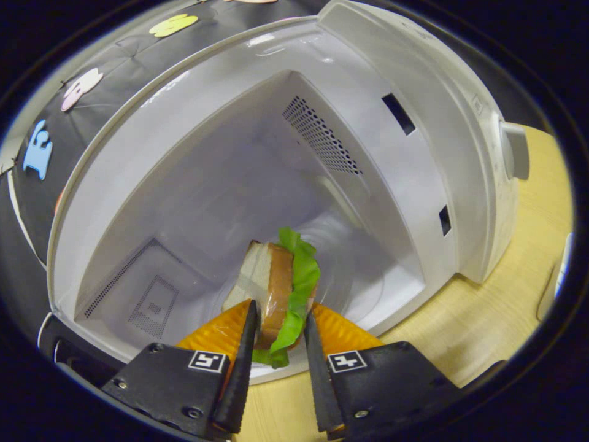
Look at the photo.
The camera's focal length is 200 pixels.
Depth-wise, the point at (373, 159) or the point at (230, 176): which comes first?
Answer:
The point at (373, 159).
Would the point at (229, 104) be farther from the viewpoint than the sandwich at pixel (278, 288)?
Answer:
No.
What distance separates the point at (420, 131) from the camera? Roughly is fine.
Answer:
73 millimetres.
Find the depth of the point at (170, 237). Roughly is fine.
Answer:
284 millimetres.
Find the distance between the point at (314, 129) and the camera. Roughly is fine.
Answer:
100 millimetres.
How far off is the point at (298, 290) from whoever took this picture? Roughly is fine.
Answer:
115 millimetres.
